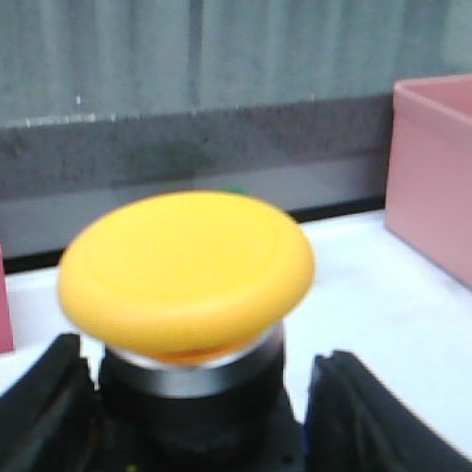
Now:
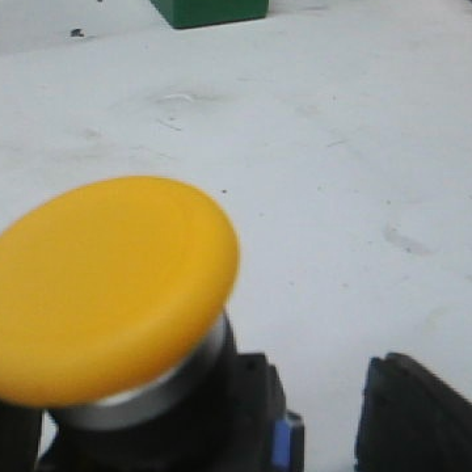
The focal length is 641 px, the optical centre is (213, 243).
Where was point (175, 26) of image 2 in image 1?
hidden
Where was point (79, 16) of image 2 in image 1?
hidden
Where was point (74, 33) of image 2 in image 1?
hidden
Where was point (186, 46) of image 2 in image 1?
hidden
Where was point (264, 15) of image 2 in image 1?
hidden
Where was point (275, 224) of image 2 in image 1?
out of view
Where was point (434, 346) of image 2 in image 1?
out of view
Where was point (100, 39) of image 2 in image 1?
hidden
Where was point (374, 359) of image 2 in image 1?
on the gripper
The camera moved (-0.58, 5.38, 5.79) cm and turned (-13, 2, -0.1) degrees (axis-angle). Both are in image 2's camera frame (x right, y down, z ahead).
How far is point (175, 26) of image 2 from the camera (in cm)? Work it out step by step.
Same point in image 1: hidden, so can't triangulate
Depth by eye ≈ 29.8 cm
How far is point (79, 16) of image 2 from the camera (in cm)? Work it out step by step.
Same point in image 1: hidden, so can't triangulate
Depth by eye ≈ 30.1 cm
